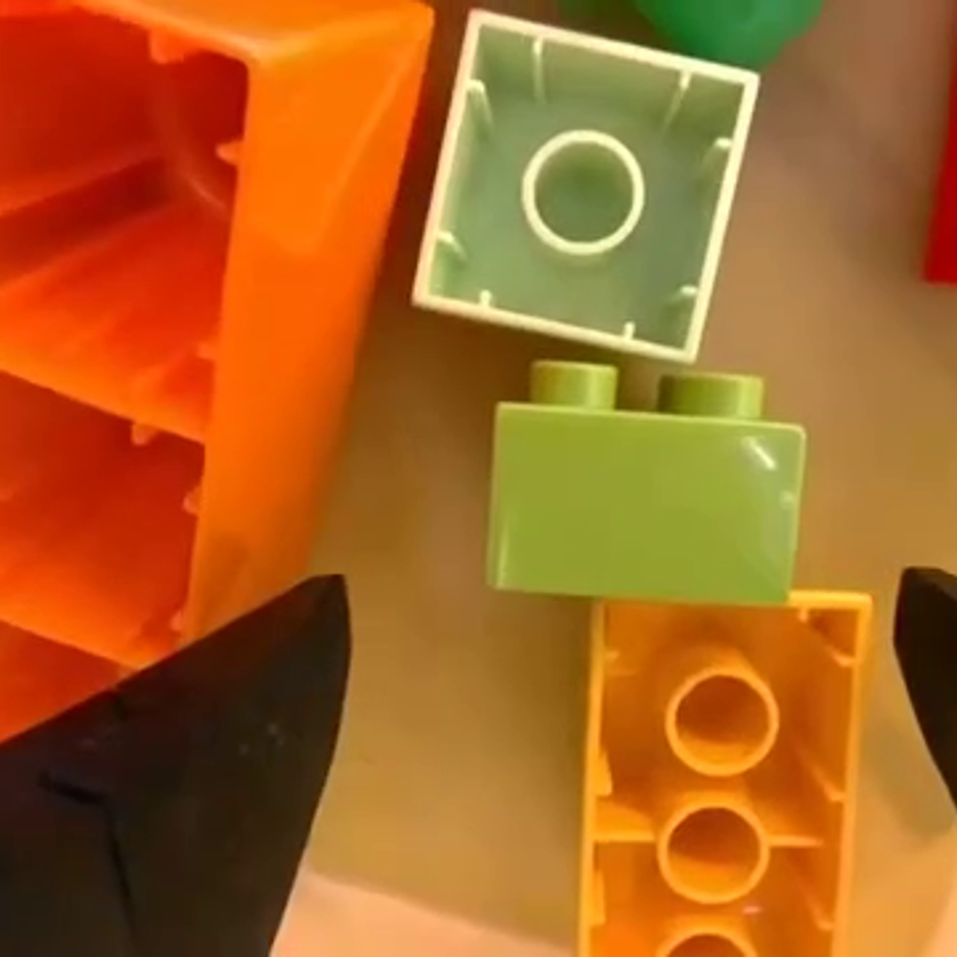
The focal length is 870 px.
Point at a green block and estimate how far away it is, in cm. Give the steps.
Position in the image: (647, 501)
Edge pixels: (492, 473), (797, 494)
Apparent size = sqrt((797 - 492)^2 + (494 - 473)^2) = 306 px
Actual size: about 3.2 cm
Distance from the camera = focal length * actual size / apparent size = 870 * 3.2 / 306 = 9.1 cm
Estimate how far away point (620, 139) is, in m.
0.097
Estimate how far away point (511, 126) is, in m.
0.097
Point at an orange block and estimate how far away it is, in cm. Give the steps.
Position in the image: (721, 740)
Edge pixels: (588, 769), (854, 782)
Apparent size = sqrt((854 - 588)^2 + (782 - 769)^2) = 266 px
Actual size: about 3.1 cm
Distance from the camera = focal length * actual size / apparent size = 870 * 3.1 / 266 = 10.1 cm
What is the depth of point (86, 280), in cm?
8.8
